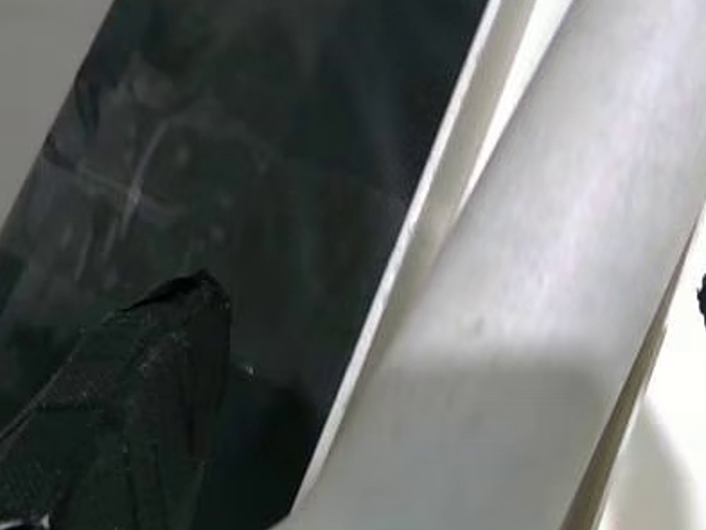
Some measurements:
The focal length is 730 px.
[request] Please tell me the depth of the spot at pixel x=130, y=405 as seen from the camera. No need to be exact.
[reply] 0.07 m.
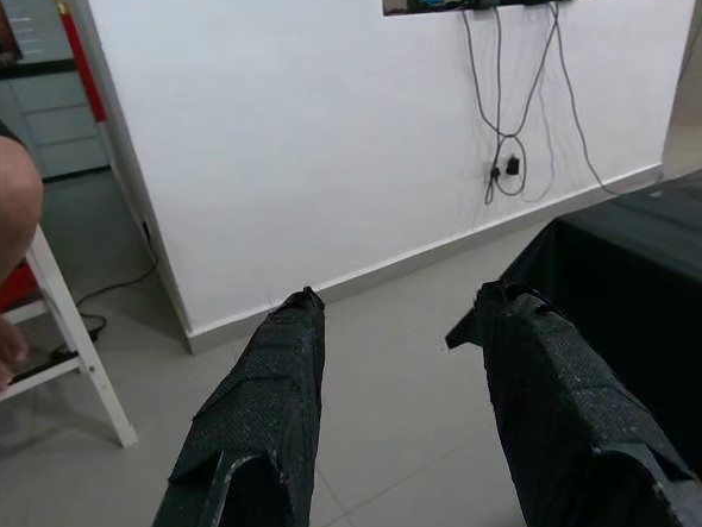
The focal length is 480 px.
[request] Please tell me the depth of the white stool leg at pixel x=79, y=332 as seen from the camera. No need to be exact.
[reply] 0.97 m.
